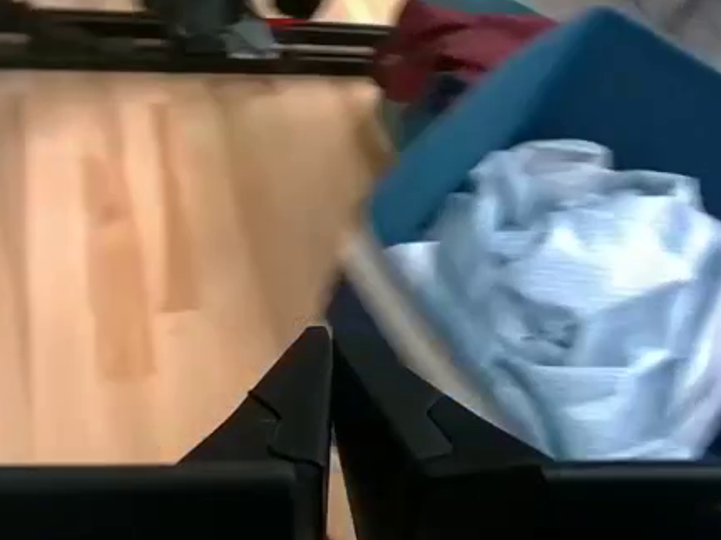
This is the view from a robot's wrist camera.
### The point at 44,40 is less than 200 mm from camera, true? (yes/no)
no

### what depth is the point at 455,415 at
72 mm

### What's the z-distance of the point at 678,425 from the camera?
286 mm

